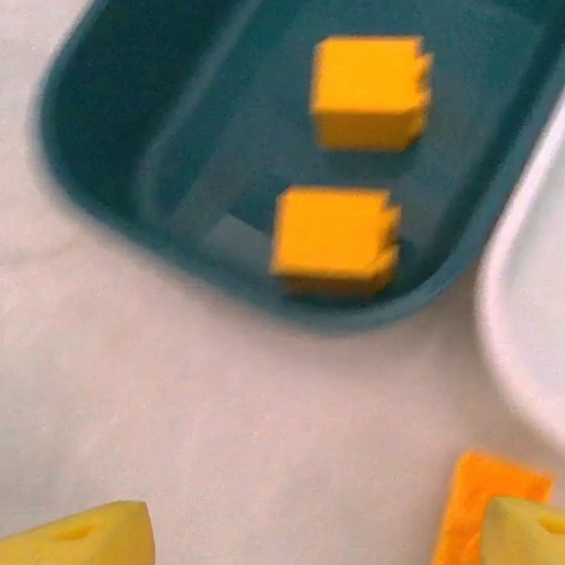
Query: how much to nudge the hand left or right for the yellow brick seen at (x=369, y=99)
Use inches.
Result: 0.9 inches right
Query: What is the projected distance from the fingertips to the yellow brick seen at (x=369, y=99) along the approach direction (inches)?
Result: 6.9 inches
